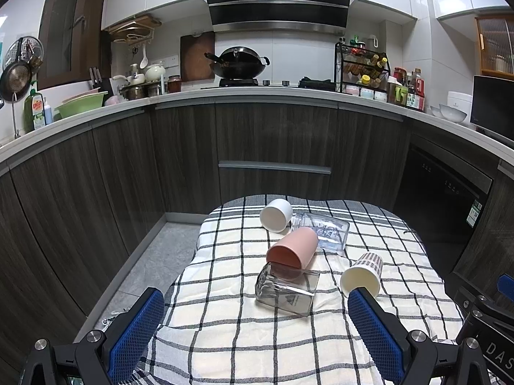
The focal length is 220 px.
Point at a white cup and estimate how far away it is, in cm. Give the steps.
Pixel: (276, 214)
Opposite edges: (265, 229), (287, 201)
Size in pixels = sqrt((287 - 265)**2 + (229 - 201)**2) = 36 px
Real size ~ 8.6 cm
Depth = focal length * real size / size in pixels = 220 * 8.6 / 36 = 52.6 cm
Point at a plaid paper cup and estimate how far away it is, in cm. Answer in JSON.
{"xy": [362, 278], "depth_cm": 34.0}
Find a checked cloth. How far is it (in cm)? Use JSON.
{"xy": [277, 357], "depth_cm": 27.9}
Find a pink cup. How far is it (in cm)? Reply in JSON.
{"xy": [292, 247], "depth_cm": 37.9}
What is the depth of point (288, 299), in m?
0.33
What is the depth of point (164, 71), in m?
1.25
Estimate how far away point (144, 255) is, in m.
1.17
